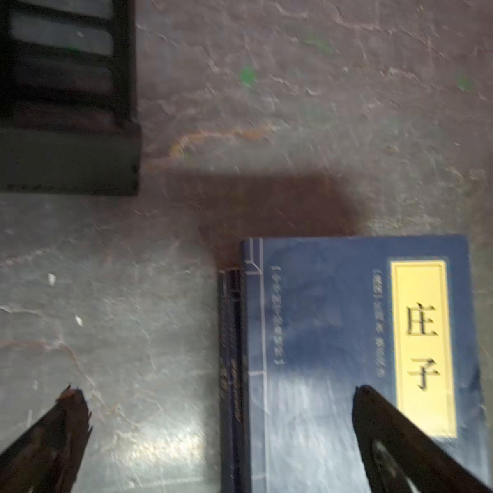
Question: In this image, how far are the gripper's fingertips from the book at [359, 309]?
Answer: Distance is 10.8cm.

